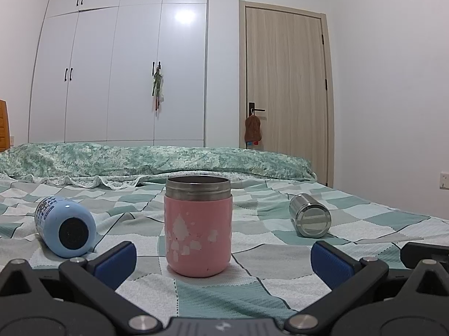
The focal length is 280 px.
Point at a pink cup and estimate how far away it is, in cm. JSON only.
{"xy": [197, 228], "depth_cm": 29.3}
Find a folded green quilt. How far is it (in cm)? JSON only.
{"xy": [152, 159], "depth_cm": 118.2}
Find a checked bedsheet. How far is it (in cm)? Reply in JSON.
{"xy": [226, 294], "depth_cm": 24.2}
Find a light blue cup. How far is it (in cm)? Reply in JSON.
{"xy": [65, 226], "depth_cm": 32.0}
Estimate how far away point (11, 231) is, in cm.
36.0
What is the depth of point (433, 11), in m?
1.101
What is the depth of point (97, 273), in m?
0.101
